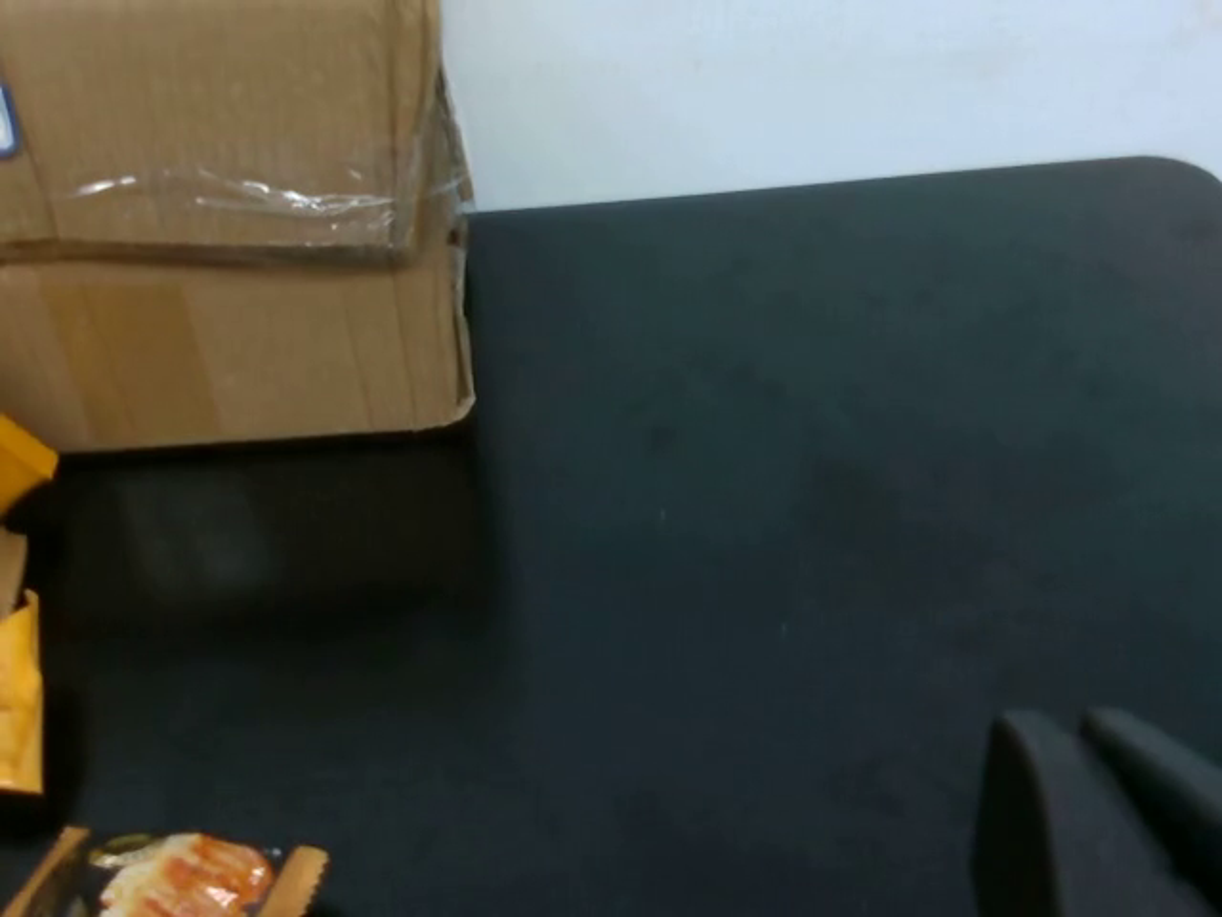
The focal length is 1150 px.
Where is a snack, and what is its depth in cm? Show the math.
Location: (193, 874)
Endpoints: (37, 872), (321, 872)
Apparent size = 321 − 37 = 284 px
Real size ≈ 8.7 cm
Depth = focal length × real size ÷ apparent size = 1150 × 8.7 ÷ 284 = 35.2 cm
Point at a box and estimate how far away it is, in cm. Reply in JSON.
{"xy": [167, 123], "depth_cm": 38.6}
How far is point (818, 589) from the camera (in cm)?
42.8
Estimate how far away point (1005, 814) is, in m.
0.109
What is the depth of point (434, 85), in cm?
39.2
